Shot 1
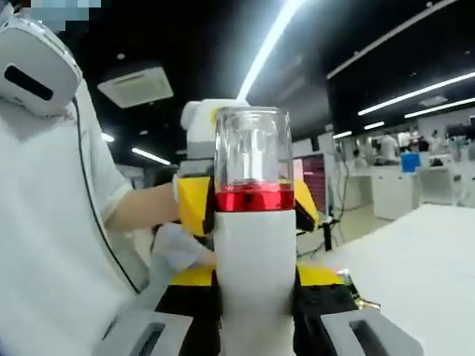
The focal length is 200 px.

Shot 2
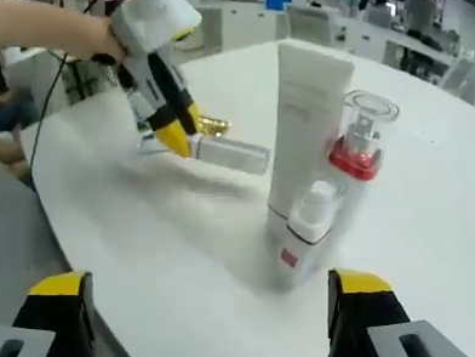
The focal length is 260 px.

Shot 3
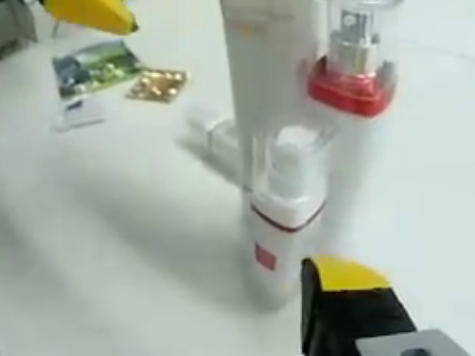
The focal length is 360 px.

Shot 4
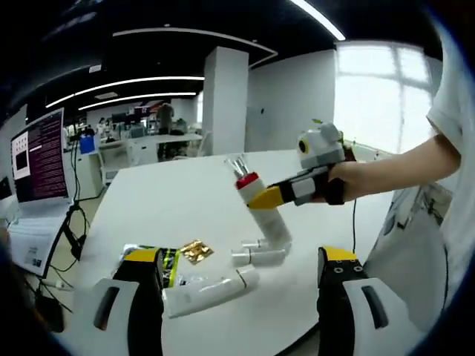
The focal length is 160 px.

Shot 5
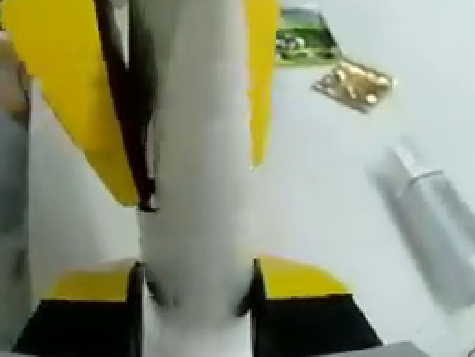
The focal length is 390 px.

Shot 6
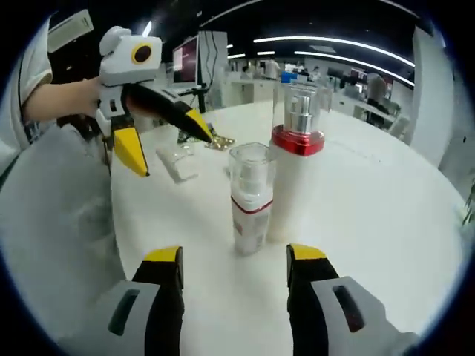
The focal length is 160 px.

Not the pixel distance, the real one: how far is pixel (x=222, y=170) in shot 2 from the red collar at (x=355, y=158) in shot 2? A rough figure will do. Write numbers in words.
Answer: Twenty-two centimetres.
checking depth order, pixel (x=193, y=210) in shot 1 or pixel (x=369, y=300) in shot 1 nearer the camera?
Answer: Pixel (x=193, y=210) in shot 1.
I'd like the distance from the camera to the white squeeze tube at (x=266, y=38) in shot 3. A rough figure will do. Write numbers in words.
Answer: Sixteen centimetres.
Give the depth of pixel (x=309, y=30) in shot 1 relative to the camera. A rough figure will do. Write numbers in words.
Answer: One hundred ninety-nine centimetres.
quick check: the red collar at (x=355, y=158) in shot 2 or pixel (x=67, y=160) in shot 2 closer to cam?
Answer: The red collar at (x=355, y=158) in shot 2.
